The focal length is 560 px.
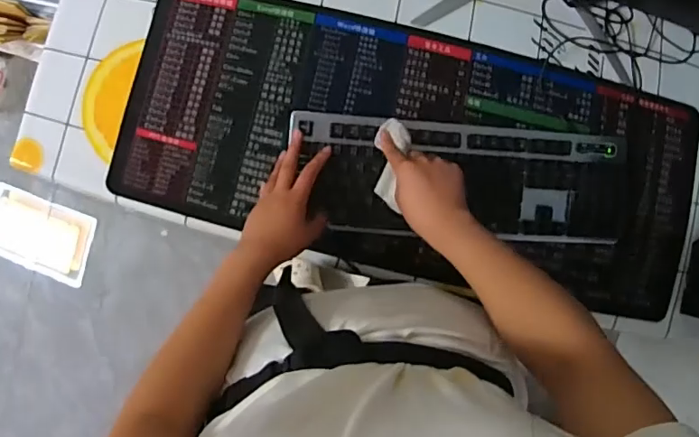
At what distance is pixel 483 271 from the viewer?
1.641ft

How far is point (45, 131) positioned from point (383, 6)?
466 mm

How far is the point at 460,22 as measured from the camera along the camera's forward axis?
2.119 feet

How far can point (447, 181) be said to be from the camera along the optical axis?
1.807 ft

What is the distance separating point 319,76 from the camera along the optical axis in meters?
0.65

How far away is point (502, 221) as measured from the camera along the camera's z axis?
2.118 ft

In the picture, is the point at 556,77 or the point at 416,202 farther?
the point at 556,77

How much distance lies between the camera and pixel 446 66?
645 millimetres

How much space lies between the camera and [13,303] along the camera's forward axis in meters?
1.48

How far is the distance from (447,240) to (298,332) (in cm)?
16.9

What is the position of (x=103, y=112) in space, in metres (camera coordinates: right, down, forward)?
(-0.310, -0.129, 0.646)

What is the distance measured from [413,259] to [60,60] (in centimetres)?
52.4

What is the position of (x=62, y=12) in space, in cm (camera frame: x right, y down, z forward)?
(-38.8, -27.4, 64.6)

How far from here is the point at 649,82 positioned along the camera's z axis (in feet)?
2.11

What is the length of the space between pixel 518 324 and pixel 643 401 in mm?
138

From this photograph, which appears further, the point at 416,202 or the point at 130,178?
the point at 130,178

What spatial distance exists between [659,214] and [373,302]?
428mm

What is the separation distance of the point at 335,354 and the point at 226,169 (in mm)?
315

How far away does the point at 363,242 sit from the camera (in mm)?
653

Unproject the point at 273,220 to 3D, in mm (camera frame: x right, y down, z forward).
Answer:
(-76, 2, 559)
